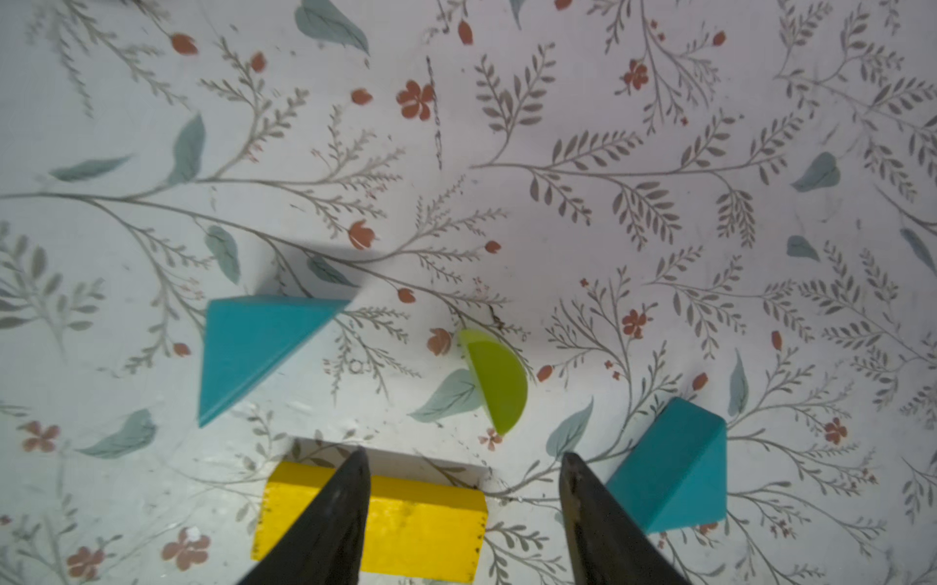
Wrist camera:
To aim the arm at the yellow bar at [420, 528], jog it 19 mm to the left and 55 mm down.
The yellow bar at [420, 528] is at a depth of 134 mm.
